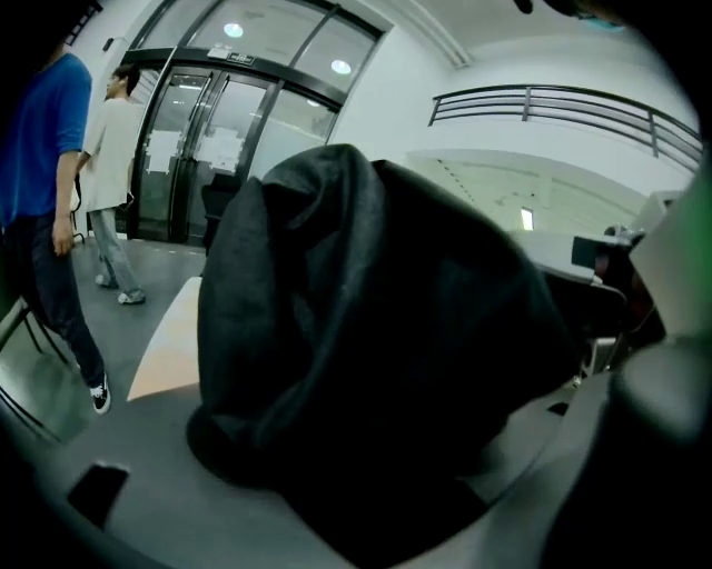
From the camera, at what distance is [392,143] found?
2007mm

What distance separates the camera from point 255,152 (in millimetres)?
1623

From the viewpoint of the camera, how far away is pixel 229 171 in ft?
5.188

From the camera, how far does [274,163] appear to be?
5.940ft

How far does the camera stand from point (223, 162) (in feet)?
4.874

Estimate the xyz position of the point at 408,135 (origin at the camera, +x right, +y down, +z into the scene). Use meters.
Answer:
(0.850, -2.331, 1.998)

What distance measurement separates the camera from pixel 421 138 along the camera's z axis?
6.279 ft

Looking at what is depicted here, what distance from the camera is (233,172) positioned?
1.610 m

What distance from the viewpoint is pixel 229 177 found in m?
1.315

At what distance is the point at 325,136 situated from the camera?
1.872 metres
